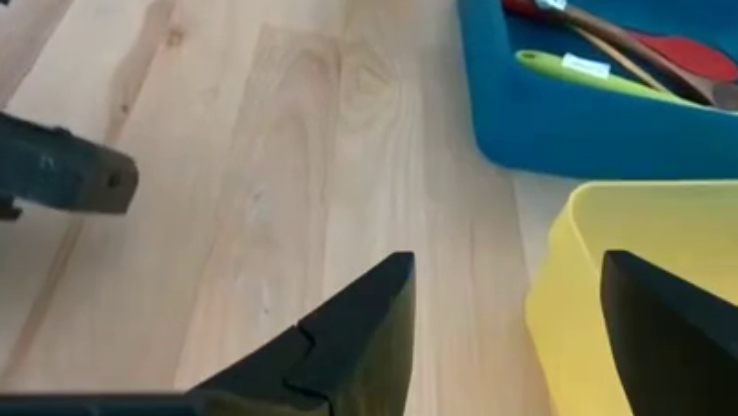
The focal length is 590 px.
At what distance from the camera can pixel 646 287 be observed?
0.273 ft

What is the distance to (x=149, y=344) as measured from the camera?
222 millimetres

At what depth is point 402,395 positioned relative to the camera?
0.093 metres

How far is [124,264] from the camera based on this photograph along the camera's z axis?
0.239 metres

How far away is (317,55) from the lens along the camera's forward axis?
0.335 meters

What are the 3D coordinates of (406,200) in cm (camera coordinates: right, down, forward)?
(1.9, -0.4, 28.3)

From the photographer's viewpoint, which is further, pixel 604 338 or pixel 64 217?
pixel 64 217

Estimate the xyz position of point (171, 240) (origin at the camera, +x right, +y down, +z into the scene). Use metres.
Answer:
(-0.078, 0.013, 0.249)

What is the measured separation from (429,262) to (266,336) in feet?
0.252

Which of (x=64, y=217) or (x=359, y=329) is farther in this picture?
(x=64, y=217)

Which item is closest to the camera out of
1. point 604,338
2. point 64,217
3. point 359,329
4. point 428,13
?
point 359,329

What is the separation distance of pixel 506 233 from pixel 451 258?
3.4cm

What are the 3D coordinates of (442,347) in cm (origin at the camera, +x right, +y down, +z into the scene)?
(3.0, 5.7, 24.0)

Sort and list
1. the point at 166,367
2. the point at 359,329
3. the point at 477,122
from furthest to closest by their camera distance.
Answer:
the point at 477,122, the point at 166,367, the point at 359,329

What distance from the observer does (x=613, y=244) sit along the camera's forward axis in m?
0.245

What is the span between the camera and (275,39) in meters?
0.336

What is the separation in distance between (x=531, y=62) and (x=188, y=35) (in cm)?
19.6

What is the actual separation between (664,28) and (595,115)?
219 millimetres

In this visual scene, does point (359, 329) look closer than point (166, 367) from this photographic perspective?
Yes

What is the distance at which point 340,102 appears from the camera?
1.035 ft

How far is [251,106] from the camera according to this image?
0.989 ft

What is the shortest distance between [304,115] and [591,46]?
0.661 feet

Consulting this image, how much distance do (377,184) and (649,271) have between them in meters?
0.202
